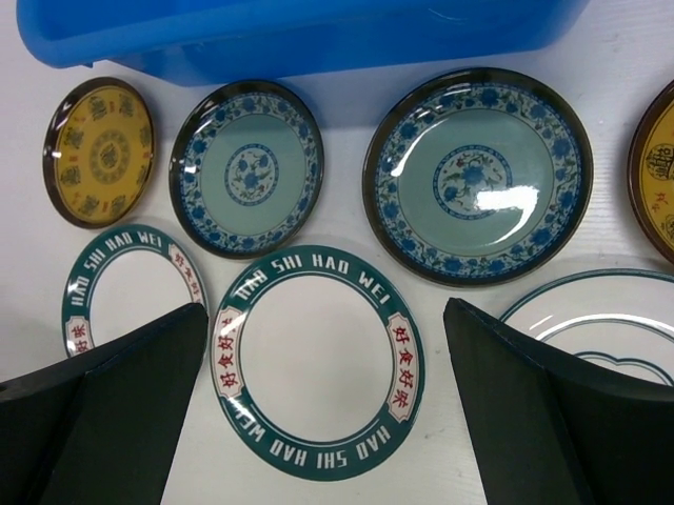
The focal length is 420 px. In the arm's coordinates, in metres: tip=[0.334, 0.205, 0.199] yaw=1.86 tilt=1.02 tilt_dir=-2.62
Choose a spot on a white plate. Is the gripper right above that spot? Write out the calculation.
White plate: pixel (609, 318)
Spot straight below the gripper: (415, 302)
Error right in the picture ~ 0.125 m
Error up in the picture ~ -0.011 m
Picture right, in the arm's axes = (cos(yaw), sin(yaw)) = (cos(1.86), sin(1.86)) = (-0.285, 0.958)
Picture up, in the arm's axes = (-sin(yaw), cos(yaw)) = (-0.958, -0.285)
Move = error right * picture right + error up * picture up = 0.125 * (-0.285, 0.958) + (-0.011) * (-0.958, -0.285) = (-0.025, 0.123) m
Target = tip + move = (0.334, 0.205) + (-0.025, 0.123) = (0.309, 0.328) m
Length of the move = sqrt((-0.025)**2 + 0.123**2) = 0.126 m
Lined up (within 0.02 m)? 0.126 >= 0.02, so no
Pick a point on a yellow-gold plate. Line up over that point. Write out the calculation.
Yellow-gold plate: pixel (99, 142)
Spot straight below the gripper: (415, 302)
Error right in the picture ~ -0.314 m
Error up in the picture ~ 0.164 m
Picture right, in the arm's axes = (cos(yaw), sin(yaw)) = (cos(1.86), sin(1.86)) = (-0.285, 0.958)
Picture up, in the arm's axes = (-sin(yaw), cos(yaw)) = (-0.958, -0.285)
Move = error right * picture right + error up * picture up = -0.314 * (-0.285, 0.958) + 0.164 * (-0.958, -0.285) = (-0.068, -0.348) m
Target = tip + move = (0.334, 0.205) + (-0.068, -0.348) = (0.266, -0.143) m
Length of the move = sqrt((-0.068)**2 + (-0.348)**2) = 0.355 m
Lined up before moving (within 0.02 m)? 0.355 >= 0.02, so no
